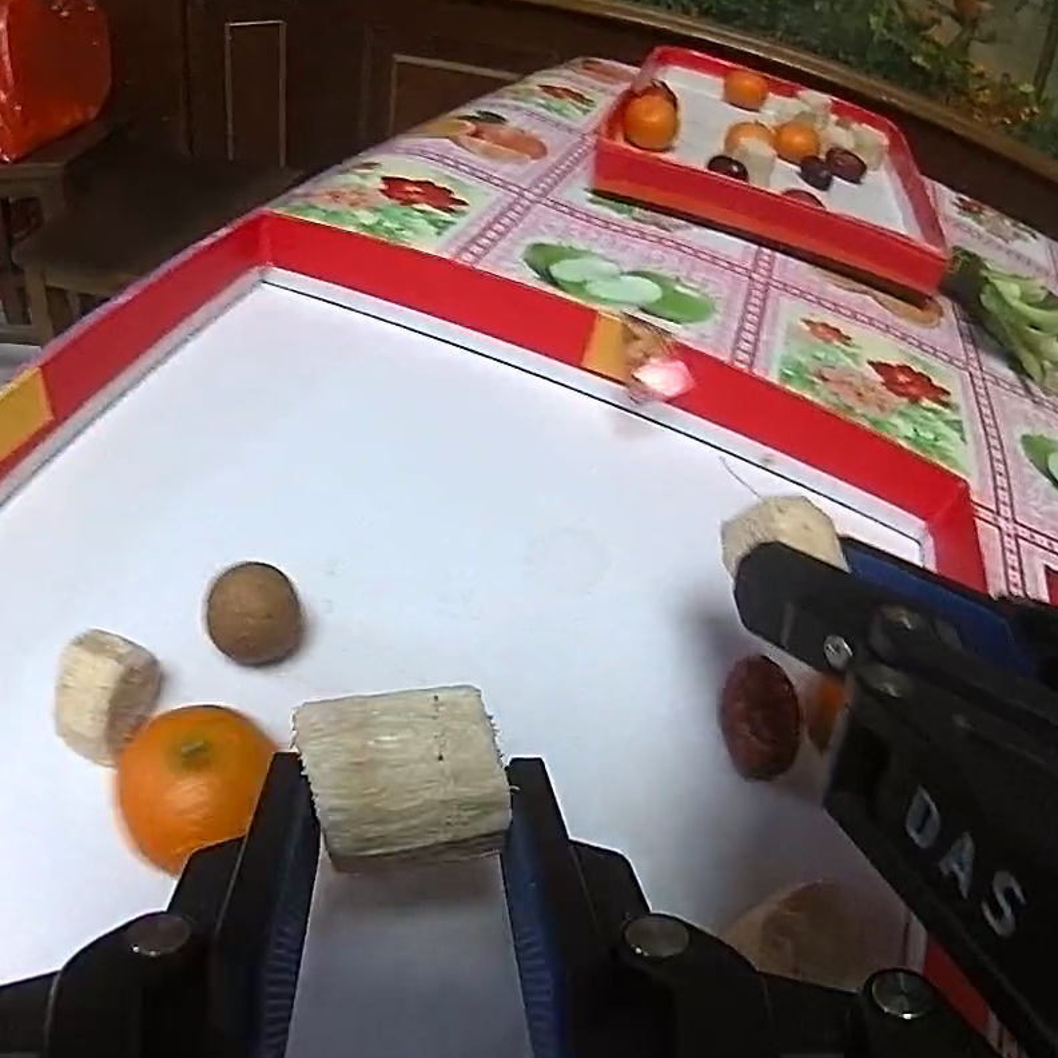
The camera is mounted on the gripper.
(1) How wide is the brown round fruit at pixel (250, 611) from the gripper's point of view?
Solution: About 20 millimeters.
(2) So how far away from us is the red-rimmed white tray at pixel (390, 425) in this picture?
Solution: About 241 millimeters.
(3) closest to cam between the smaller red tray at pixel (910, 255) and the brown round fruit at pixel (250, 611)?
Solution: The brown round fruit.
